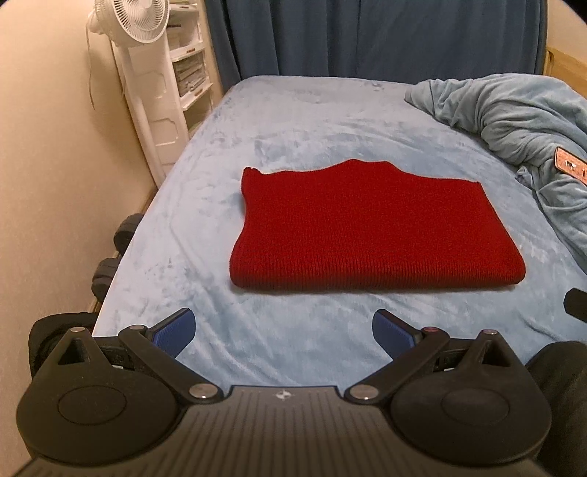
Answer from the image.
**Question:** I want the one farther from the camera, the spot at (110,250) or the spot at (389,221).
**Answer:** The spot at (110,250)

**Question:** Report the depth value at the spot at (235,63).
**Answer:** 1.26 m

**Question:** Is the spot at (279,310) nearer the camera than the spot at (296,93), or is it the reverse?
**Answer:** The spot at (279,310)

